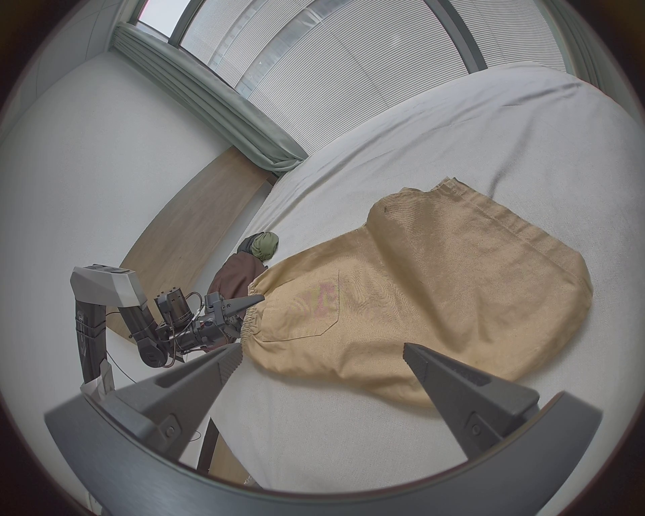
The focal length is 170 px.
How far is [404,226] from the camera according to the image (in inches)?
7.90

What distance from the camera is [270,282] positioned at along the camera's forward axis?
340 millimetres

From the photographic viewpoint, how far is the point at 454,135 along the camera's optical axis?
0.906 feet

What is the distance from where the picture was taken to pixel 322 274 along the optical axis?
0.932ft

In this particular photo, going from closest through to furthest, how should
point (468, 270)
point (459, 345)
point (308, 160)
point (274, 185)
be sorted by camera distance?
point (459, 345) → point (468, 270) → point (308, 160) → point (274, 185)

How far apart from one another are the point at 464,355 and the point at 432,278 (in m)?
0.084

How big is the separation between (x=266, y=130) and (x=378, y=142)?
941 millimetres

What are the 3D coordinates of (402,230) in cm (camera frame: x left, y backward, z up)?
(-9.9, -20.0, 3.4)

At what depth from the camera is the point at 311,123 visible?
1.056m

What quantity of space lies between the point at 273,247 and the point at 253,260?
0.087 meters

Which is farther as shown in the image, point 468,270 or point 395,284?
point 395,284

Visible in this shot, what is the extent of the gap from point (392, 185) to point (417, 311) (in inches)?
10.29

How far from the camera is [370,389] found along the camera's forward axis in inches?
5.72

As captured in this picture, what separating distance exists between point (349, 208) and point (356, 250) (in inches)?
5.73

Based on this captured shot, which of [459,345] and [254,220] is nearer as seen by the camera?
[459,345]

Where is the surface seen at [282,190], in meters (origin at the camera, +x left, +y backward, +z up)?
(0.236, -0.994, 0.409)

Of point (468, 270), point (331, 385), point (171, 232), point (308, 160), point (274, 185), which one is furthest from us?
point (274, 185)

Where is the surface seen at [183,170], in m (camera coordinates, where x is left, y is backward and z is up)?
(0.906, -0.880, 0.574)

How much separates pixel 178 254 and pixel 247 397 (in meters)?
0.868

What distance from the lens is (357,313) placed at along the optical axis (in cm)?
21.7

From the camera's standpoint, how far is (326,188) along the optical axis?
1.788 feet

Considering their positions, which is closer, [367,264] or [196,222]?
[367,264]

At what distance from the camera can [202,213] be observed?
0.913 m
